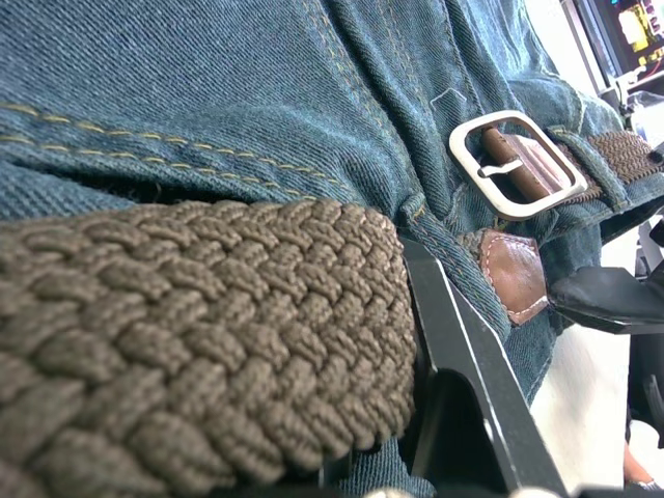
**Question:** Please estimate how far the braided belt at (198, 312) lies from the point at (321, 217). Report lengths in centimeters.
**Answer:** Around 2.4 cm.

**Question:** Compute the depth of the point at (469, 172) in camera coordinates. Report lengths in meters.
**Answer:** Around 0.134 m.

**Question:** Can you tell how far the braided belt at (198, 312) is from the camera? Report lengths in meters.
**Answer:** Around 0.047 m.

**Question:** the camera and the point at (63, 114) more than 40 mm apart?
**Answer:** Yes.

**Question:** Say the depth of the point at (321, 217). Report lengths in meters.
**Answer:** Around 0.062 m.

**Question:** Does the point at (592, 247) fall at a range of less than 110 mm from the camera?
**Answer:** No.

